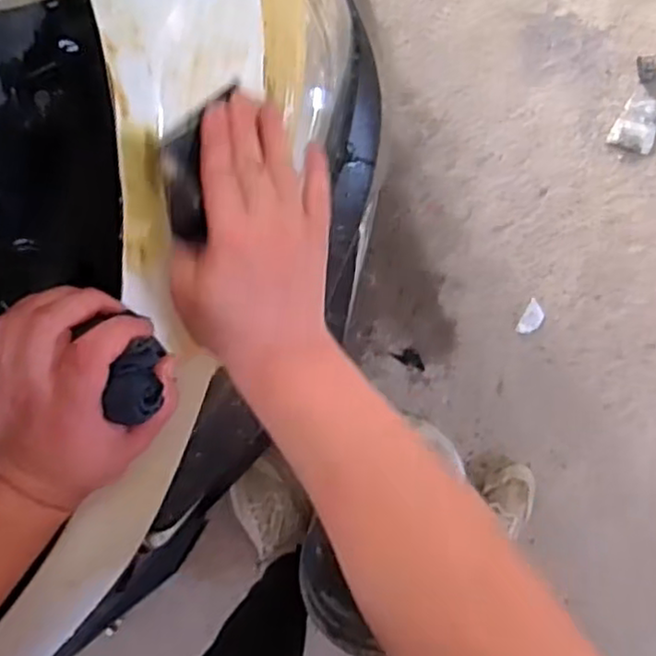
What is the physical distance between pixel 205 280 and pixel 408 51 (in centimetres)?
101.7

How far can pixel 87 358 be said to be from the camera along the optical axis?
0.39 meters

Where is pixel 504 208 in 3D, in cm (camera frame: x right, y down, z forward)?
(35.6, -24.4, 126.9)

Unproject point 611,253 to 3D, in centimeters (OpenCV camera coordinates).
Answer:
(57.1, -15.5, 126.3)

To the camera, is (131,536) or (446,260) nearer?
(131,536)

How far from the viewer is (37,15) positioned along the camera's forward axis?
0.39m

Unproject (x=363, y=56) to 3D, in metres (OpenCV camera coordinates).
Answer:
(0.036, -0.257, 0.591)

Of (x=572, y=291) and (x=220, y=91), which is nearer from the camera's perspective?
(x=220, y=91)

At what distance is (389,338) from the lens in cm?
130.9

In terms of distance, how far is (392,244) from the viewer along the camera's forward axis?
1.29 m

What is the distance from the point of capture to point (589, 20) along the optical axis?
119.3 cm

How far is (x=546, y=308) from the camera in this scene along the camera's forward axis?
1.28 metres

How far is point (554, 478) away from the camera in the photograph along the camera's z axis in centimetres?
129.5

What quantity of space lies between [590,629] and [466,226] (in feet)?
2.67

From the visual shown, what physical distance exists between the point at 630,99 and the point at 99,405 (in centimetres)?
118.8

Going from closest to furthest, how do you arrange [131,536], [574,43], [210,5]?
[210,5]
[131,536]
[574,43]

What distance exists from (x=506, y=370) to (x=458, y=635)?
1.00 m

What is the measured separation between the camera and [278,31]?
0.44 metres

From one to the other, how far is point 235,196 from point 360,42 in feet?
0.90

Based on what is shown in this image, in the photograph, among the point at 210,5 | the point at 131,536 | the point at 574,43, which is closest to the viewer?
the point at 210,5

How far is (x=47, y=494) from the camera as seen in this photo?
424 mm

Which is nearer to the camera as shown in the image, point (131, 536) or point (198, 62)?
point (198, 62)

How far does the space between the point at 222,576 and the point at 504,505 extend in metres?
0.58
